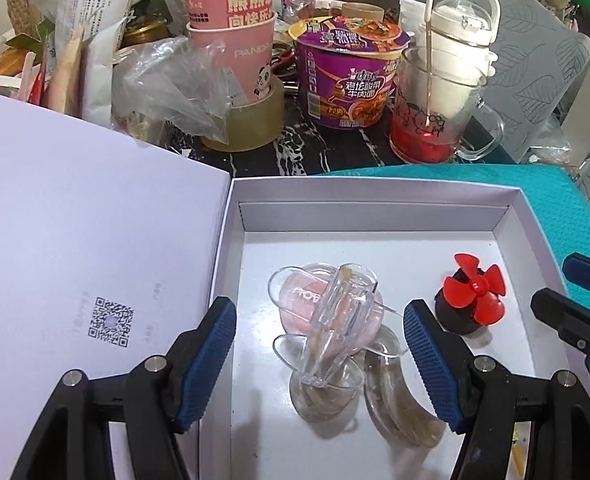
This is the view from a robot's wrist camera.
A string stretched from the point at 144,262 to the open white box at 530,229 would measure 251 millimetres.
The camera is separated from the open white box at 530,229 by 178 millimetres.
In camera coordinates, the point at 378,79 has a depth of 274 millimetres.
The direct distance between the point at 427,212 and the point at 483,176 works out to 116 millimetres.
